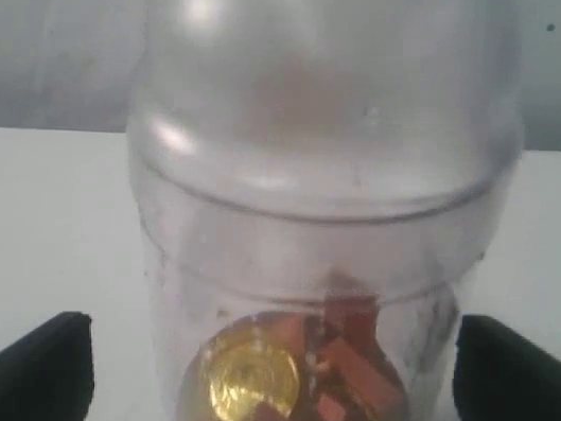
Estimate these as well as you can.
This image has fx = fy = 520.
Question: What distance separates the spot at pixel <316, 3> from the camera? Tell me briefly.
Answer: 44 centimeters or so.

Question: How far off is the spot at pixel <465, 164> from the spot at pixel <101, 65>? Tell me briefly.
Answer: 34 centimeters or so.

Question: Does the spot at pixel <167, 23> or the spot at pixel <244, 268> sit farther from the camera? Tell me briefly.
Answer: The spot at pixel <167, 23>, it's more distant.

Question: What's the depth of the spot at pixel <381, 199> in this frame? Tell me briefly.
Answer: It's about 42 centimeters away.

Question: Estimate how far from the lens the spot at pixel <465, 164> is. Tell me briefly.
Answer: About 48 centimeters.

